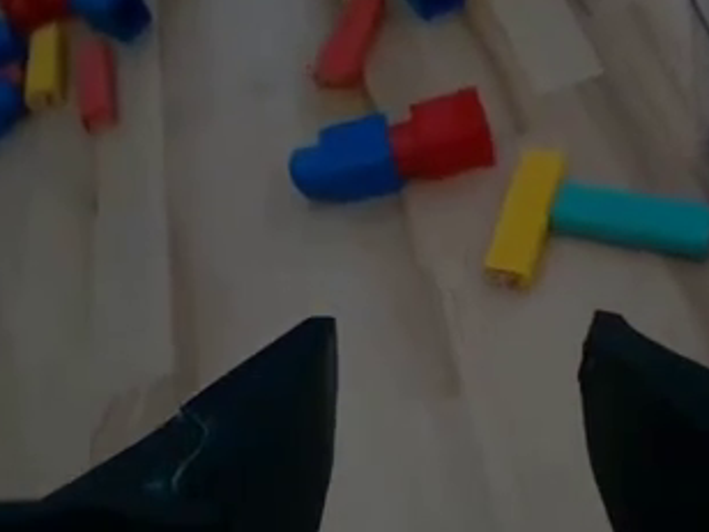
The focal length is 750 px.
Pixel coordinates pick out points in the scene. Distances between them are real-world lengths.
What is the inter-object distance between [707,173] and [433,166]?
5.55 inches

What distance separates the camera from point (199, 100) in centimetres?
50.2

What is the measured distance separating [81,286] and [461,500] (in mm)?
254

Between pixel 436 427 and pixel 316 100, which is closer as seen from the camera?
pixel 436 427

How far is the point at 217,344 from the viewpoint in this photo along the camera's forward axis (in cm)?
39.5

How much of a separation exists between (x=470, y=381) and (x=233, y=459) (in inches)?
11.41

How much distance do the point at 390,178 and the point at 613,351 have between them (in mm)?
317

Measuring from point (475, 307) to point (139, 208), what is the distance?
223 mm

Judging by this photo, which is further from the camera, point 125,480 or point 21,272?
point 21,272

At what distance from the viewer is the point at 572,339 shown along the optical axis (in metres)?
0.342

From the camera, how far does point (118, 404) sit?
394 mm

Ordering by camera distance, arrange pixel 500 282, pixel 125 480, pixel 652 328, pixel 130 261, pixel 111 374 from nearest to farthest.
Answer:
1. pixel 125 480
2. pixel 652 328
3. pixel 500 282
4. pixel 111 374
5. pixel 130 261

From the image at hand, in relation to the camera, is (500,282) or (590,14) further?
(590,14)

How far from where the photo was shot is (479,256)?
14.92 inches

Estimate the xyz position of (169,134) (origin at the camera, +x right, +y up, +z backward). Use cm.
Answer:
(-12.1, 8.7, -49.2)

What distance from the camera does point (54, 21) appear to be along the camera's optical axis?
1.930 ft

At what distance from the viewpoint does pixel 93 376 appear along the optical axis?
16.02 inches

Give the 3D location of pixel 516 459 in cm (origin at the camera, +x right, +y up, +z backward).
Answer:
(7.0, -8.3, -32.2)

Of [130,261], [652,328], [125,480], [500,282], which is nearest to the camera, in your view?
[125,480]

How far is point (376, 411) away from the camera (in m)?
0.352

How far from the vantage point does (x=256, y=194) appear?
0.444 m

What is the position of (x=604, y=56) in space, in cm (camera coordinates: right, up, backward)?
(14.8, 12.4, -42.7)

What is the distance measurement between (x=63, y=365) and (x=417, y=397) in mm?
199
